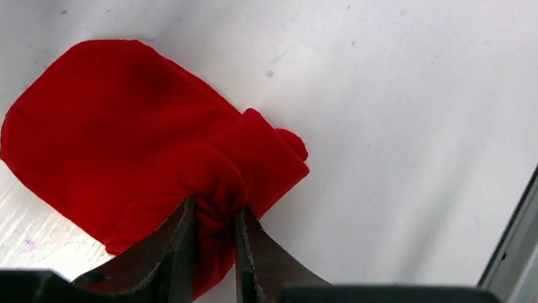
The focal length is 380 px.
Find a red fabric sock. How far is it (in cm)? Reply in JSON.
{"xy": [116, 136], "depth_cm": 15.0}
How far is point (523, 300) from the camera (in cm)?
17.7
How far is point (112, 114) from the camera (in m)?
0.15
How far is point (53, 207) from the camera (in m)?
0.15
